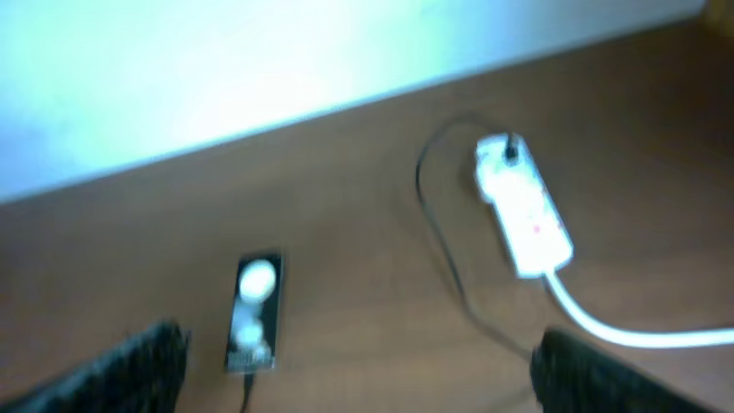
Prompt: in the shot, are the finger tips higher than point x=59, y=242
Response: no

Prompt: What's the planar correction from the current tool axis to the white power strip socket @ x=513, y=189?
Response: right by 18.7 centimetres and down by 10.7 centimetres

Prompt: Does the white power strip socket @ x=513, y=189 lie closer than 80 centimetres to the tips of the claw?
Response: yes

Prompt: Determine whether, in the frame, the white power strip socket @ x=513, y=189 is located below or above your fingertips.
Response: above

